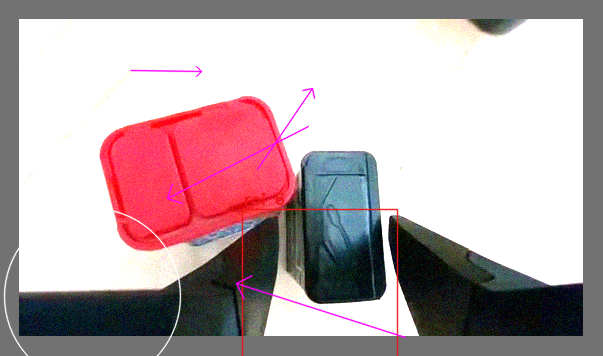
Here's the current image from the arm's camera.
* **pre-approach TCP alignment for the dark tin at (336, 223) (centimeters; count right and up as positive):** [0.2, 0.3]
